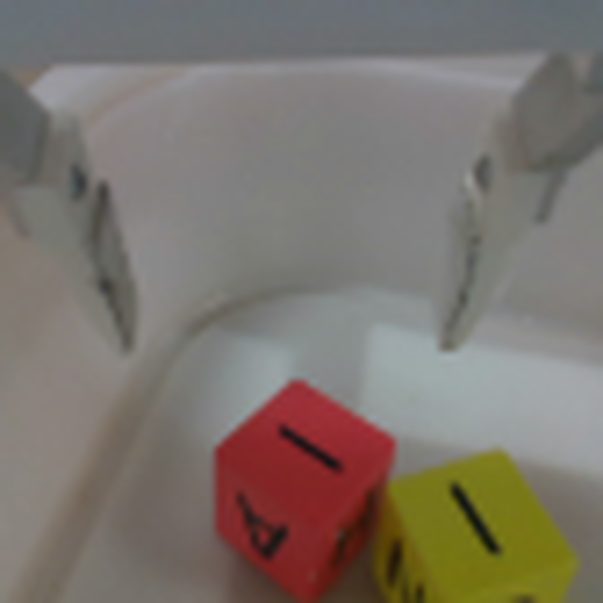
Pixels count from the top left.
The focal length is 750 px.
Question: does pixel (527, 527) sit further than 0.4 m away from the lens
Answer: No

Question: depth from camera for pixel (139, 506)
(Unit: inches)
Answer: 8.8

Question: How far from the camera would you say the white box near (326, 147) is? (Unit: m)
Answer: 0.265

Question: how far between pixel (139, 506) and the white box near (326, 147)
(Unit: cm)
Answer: 13.4

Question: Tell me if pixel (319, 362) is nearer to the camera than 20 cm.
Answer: No

